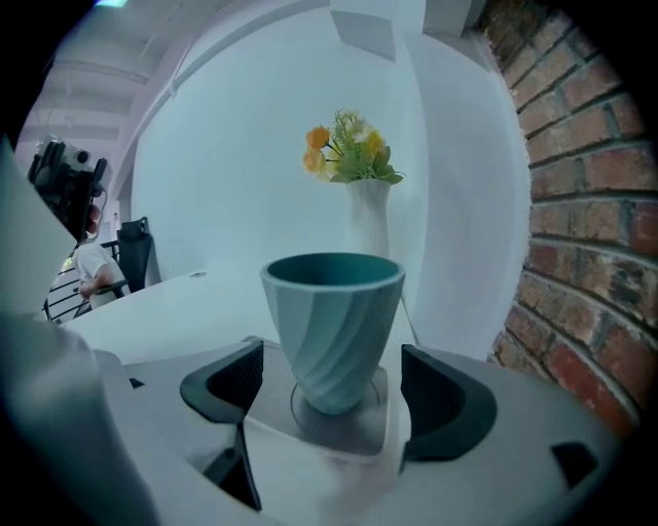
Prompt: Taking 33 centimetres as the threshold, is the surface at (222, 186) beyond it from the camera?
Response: Yes

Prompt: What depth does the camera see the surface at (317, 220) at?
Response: Approx. 41.6 centimetres

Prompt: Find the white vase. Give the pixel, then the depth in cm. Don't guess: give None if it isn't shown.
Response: (369, 222), 24.9 centimetres

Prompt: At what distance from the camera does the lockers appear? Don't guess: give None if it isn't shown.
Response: None

